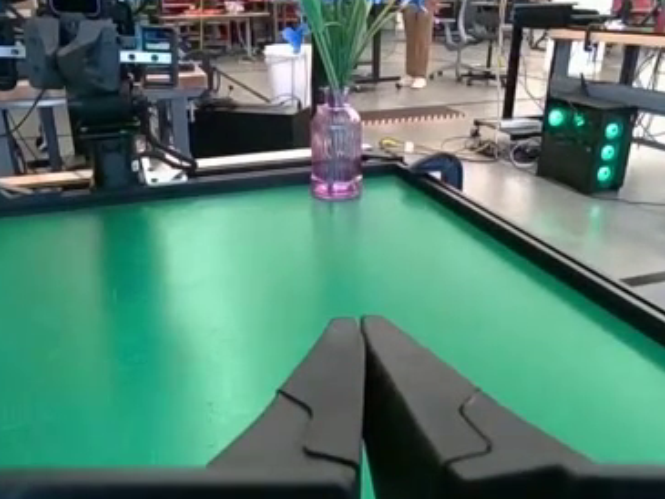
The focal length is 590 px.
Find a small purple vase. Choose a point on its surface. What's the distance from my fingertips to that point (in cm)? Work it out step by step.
Where the fingertips would meet: at (347, 349), depth ≈ 10.9 cm
Small purple vase: at (336, 128), depth ≈ 69.8 cm
Ahead = object depth − fingertip depth = 69.8 − 10.9 = 58.9 cm
Right of the fingertips ≈ 4.4 cm
Down from the fingertips ≈ -16.1 cm
Total distance = √(ahead² + right² + down²) = √(58.9² + 4.4² + (-16.1)²) = 61.2 cm
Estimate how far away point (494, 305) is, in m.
0.503
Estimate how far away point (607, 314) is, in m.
0.488
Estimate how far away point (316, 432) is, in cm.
6.4
